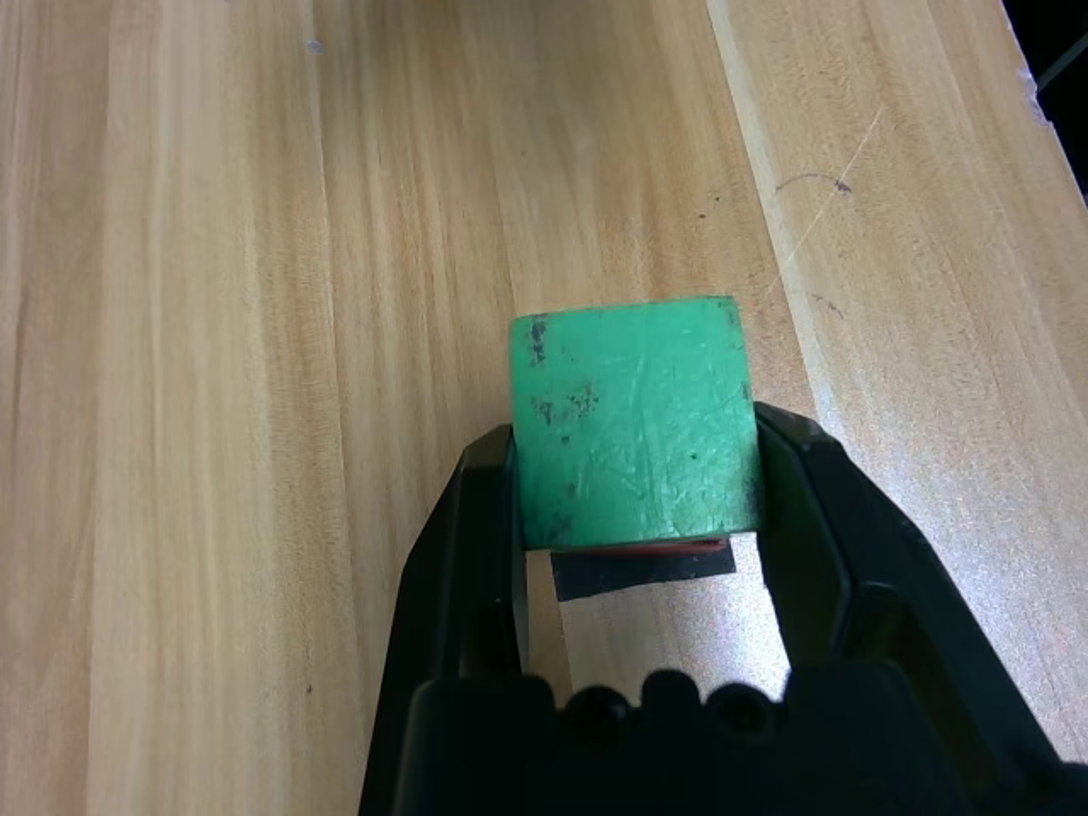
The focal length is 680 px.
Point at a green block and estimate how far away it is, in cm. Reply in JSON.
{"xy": [633, 417], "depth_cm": 11.0}
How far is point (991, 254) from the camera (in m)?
0.20
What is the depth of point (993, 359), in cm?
19.1
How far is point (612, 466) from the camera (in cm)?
10.8
